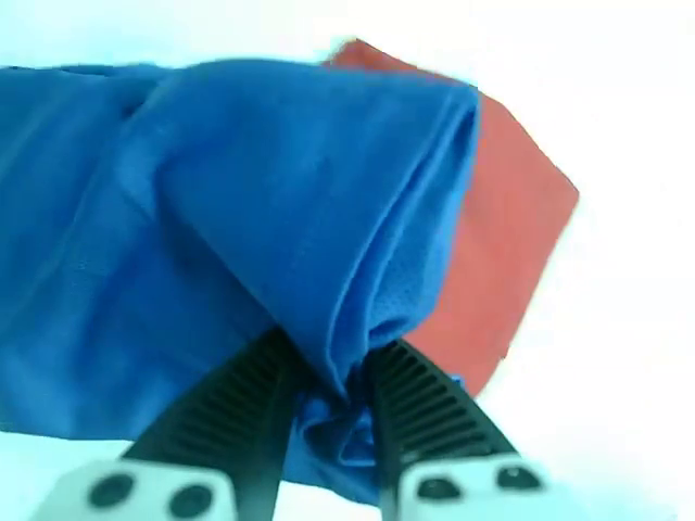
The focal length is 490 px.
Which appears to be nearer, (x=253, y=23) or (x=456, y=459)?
(x=456, y=459)

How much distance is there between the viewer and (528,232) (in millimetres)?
270

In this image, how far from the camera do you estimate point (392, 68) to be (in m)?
0.25

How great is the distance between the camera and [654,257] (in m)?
0.30

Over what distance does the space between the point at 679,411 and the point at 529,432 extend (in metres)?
0.11

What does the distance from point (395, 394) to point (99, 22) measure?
0.23m

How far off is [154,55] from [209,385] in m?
0.20

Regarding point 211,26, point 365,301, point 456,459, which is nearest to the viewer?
point 456,459

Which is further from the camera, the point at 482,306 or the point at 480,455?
the point at 482,306

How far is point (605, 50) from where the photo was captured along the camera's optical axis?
0.28 m

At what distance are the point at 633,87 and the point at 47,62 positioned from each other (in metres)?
0.31

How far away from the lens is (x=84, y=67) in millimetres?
225

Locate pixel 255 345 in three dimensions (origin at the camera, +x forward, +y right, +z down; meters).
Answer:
(0.116, -0.024, 0.020)

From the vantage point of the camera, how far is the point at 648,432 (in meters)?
0.31

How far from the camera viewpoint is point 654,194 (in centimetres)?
29.6

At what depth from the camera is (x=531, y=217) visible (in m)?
0.27

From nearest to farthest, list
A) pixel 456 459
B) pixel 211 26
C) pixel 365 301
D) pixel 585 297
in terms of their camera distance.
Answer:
pixel 456 459
pixel 365 301
pixel 211 26
pixel 585 297

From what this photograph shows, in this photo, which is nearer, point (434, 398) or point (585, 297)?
point (434, 398)

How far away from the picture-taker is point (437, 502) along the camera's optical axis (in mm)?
72

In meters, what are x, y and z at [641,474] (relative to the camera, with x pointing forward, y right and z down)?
(0.309, 0.179, 0.135)

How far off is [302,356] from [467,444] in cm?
4.5

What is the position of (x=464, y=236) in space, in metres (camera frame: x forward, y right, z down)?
(0.246, 0.054, -0.013)

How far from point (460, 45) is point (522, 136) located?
6.0cm
